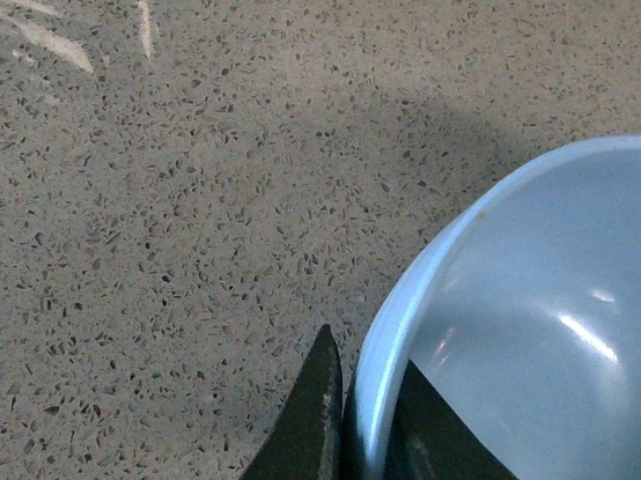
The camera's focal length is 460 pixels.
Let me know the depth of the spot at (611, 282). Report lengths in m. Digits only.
0.13
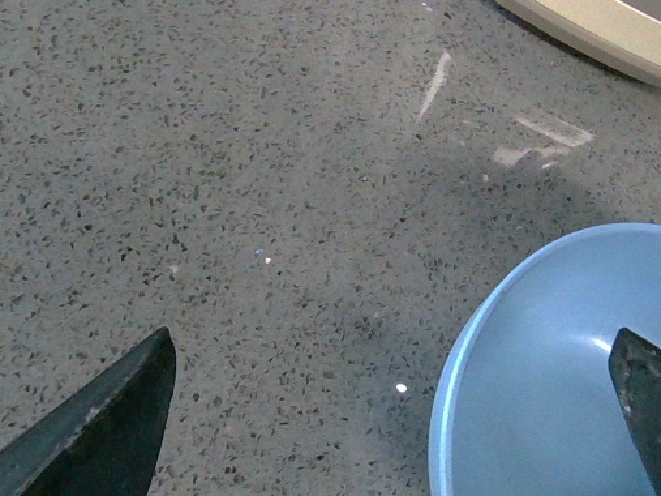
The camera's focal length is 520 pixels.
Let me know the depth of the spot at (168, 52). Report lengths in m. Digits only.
0.21
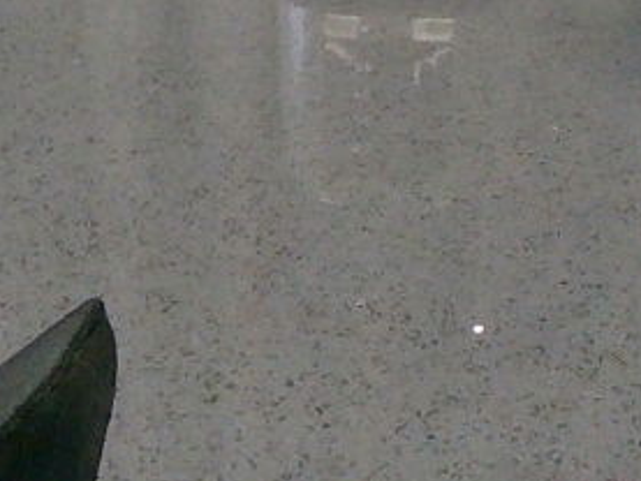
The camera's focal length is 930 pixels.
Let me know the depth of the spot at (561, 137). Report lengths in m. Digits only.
0.40
